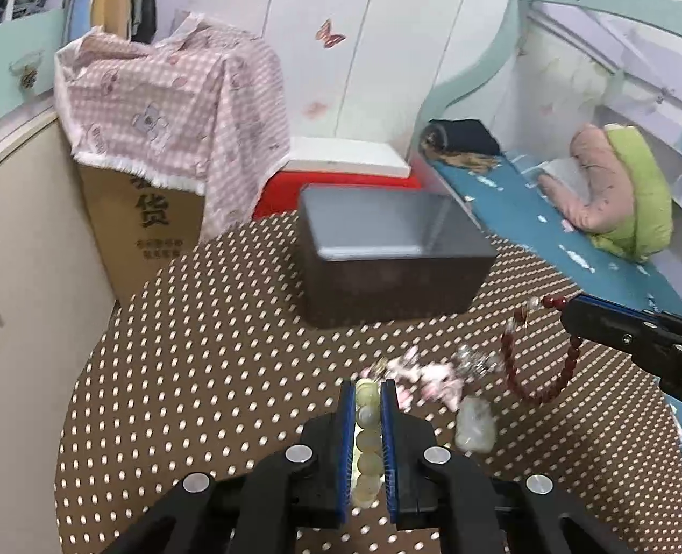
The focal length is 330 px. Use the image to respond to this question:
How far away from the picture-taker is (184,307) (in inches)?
9.57

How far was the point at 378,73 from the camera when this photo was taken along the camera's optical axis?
1307 millimetres

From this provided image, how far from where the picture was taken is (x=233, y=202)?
737 millimetres

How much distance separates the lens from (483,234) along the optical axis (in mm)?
259

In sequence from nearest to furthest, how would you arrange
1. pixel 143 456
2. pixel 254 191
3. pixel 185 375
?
pixel 143 456, pixel 185 375, pixel 254 191

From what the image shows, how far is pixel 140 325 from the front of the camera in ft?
0.726

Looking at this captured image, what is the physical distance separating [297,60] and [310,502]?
1.524 metres

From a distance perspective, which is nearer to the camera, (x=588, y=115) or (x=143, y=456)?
(x=143, y=456)

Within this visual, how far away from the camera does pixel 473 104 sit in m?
1.433

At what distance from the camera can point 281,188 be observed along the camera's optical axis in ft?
4.047

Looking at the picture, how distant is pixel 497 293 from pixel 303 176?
1.047m

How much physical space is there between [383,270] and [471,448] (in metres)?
0.133

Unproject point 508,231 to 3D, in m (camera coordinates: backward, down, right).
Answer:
(-1.030, -0.166, 0.566)

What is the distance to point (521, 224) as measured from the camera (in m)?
1.089

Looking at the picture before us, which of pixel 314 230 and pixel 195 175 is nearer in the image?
pixel 314 230

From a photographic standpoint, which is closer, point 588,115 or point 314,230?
point 314,230

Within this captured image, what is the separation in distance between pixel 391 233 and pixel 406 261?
2.8 centimetres

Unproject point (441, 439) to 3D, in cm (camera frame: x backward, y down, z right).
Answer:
(-19.1, 10.6, 6.4)

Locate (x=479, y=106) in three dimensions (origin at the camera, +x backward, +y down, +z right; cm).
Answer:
(-144.7, -89.4, 68.2)

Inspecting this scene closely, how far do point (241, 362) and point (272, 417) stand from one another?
0.151ft

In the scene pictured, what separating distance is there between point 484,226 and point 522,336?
862 millimetres

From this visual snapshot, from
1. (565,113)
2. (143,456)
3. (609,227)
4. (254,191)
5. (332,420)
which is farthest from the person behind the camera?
(565,113)

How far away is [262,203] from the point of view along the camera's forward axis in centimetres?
125.4
